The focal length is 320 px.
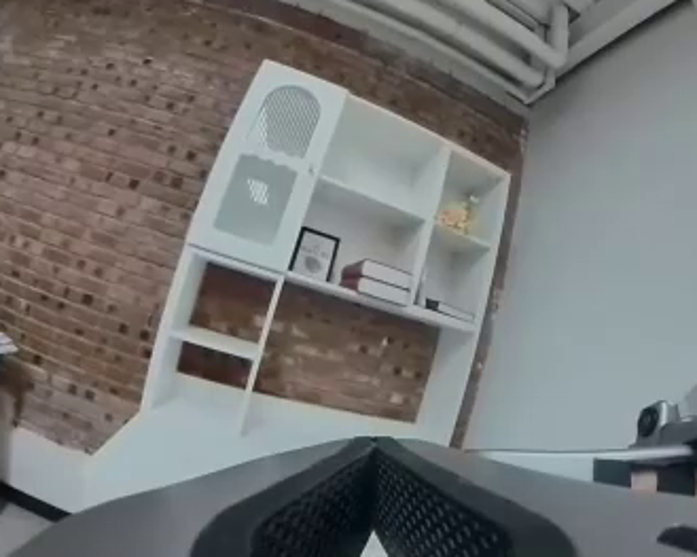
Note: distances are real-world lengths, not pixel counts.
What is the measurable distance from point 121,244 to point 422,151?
1199mm

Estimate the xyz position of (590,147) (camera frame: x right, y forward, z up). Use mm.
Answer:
(1065, 1141, 590)

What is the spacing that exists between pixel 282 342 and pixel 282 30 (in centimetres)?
140.8

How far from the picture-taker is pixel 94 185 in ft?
3.454

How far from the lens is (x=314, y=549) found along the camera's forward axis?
7.5cm

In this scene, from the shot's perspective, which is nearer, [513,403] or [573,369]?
[573,369]

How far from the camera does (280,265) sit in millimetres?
902

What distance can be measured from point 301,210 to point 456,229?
0.536 m

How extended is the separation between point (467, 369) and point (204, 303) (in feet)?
3.228

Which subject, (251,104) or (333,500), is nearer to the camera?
(333,500)

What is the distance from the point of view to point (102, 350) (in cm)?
103.4

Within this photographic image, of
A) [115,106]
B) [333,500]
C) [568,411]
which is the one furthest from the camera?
[115,106]

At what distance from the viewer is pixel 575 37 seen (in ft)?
3.751

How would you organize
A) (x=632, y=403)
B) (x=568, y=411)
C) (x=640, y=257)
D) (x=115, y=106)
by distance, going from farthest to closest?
1. (x=115, y=106)
2. (x=568, y=411)
3. (x=640, y=257)
4. (x=632, y=403)

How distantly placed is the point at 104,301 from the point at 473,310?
1.371 metres

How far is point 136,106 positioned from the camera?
110.1cm

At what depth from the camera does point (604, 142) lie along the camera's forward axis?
3.493 feet

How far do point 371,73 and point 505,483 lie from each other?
166.1cm

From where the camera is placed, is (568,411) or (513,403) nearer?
(568,411)

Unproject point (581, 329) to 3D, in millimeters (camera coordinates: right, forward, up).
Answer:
(851, 996, -189)

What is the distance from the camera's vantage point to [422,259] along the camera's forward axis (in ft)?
3.399

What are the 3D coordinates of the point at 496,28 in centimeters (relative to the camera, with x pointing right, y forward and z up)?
(61.8, 107.5, 107.6)

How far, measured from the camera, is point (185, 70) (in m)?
1.154
